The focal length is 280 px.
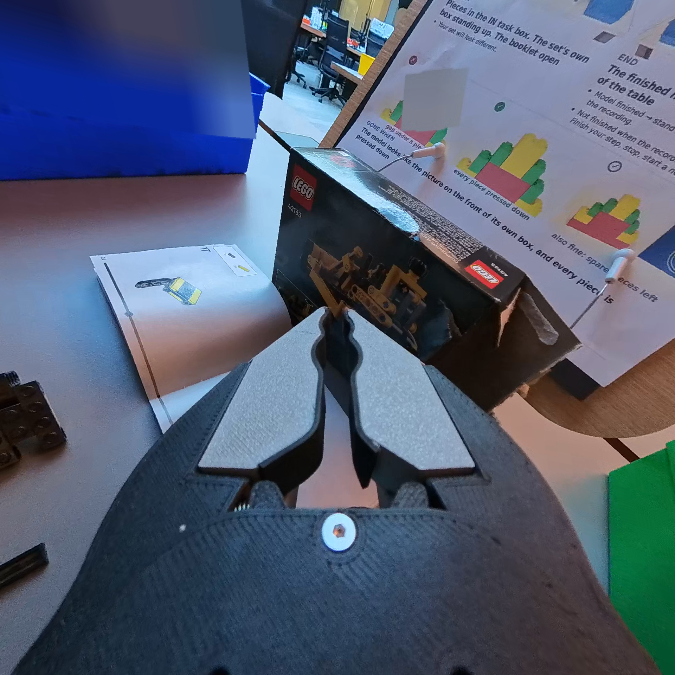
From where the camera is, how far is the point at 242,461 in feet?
0.214

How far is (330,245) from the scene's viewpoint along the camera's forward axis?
171mm

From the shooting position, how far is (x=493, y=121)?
0.678 ft

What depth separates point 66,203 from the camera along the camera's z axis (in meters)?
0.243

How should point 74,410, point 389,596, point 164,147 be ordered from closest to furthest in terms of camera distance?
point 389,596 → point 74,410 → point 164,147

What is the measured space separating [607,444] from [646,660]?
32.8 centimetres

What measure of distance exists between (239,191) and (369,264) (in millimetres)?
282

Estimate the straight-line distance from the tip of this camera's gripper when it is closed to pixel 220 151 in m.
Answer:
0.312

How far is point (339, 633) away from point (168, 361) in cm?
16.3

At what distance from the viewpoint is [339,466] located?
0.577ft

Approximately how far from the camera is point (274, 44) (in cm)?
109.6

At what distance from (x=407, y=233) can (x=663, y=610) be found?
0.237m

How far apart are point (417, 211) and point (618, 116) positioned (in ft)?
0.488

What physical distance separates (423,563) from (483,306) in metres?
0.103

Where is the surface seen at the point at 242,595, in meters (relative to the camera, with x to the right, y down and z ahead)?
(-0.014, 0.039, 0.043)

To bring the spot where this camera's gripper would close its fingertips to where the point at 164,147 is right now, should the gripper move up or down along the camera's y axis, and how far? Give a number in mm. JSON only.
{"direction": "up", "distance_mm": 185}

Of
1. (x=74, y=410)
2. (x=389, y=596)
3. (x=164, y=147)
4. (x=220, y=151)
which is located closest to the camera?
(x=389, y=596)

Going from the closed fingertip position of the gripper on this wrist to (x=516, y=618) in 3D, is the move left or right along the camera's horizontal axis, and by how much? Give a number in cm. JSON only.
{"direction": "right", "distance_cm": 2.6}

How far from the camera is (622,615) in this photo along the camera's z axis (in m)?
0.164

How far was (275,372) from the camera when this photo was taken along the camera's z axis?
0.092 m

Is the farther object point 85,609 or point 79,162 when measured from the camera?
point 79,162

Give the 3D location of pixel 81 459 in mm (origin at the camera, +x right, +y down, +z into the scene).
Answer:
(-124, 59, 137)

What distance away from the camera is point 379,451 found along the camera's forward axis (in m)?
0.068

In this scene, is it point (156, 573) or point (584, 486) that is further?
point (584, 486)

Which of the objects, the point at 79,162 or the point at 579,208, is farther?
the point at 79,162

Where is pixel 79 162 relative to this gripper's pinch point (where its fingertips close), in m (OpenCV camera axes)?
(-0.236, -0.146, 0.107)

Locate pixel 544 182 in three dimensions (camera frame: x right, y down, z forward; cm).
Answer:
(14.1, -10.5, 19.3)
